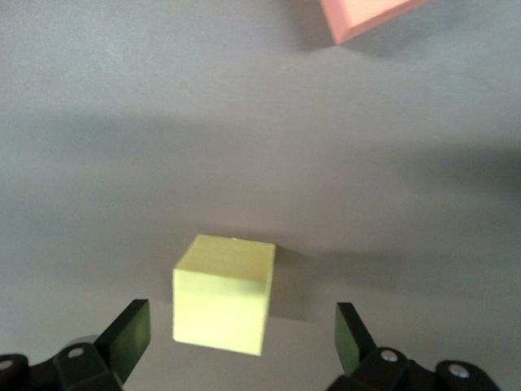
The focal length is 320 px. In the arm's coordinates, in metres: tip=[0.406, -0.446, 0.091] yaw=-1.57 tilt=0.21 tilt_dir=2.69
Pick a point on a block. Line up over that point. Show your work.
Block: pixel (222, 293)
Where the gripper would land: (254, 270)
Offset right in the image ≈ -0.020 m
Offset up in the image ≈ -0.012 m
Image right, in the arm's axes = (cos(yaw), sin(yaw)) = (cos(-1.57), sin(-1.57)) = (0.001, -1.000)
Image up, in the arm's axes = (-sin(yaw), cos(yaw)) = (1.000, 0.001)
Move = offset right · image right + offset up · image up = -0.020 · (0.001, -1.000) + (-0.012) · (1.000, 0.001) = (-0.012, 0.020) m
New position = tip + move = (0.406, -0.446) + (-0.012, 0.020) = (0.394, -0.426) m
Length of the move = √((-0.012)² + 0.020²) = 0.023 m
Lined up already (within 0.02 m)? 0.023 ≥ 0.02, so no
